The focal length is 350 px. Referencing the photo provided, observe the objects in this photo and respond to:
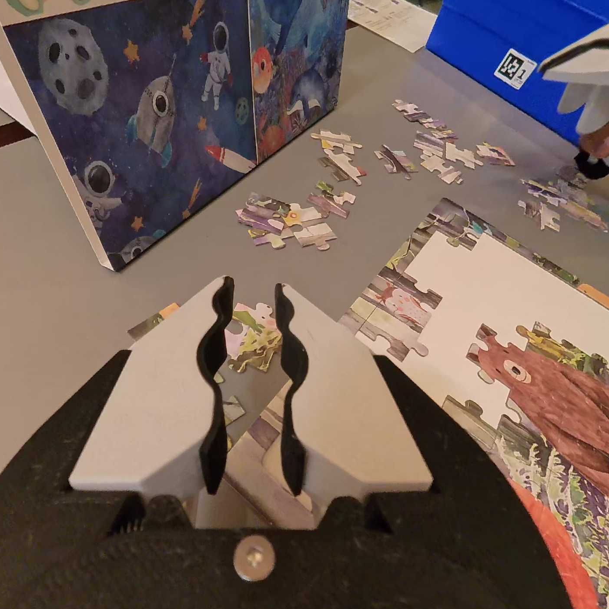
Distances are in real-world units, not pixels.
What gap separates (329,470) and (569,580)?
0.185 meters

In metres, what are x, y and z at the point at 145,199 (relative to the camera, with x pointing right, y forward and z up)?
(-0.091, 0.190, 0.060)

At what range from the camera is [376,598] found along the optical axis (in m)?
0.046

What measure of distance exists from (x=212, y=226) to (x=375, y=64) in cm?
38.4

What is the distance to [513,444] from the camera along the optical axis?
8.21 inches

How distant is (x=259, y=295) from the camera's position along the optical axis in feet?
0.701

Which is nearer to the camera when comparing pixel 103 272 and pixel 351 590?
pixel 351 590

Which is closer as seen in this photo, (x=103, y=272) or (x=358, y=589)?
(x=358, y=589)

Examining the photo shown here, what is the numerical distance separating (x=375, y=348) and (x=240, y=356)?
3.26 inches

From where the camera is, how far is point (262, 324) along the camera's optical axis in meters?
0.203

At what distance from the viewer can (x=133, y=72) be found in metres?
0.160

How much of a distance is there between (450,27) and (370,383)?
0.623 meters

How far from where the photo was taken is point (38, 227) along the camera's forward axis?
19.2cm

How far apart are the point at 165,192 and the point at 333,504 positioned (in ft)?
0.645

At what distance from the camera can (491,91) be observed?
0.533 m

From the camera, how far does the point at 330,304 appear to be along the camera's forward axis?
0.747 ft

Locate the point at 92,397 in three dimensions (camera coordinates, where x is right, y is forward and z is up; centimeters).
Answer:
(-4.9, 7.4, -2.1)

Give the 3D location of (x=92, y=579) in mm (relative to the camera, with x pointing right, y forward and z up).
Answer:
(-29, 43, -37)

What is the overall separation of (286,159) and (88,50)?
182 millimetres

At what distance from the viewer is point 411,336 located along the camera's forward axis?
0.761ft
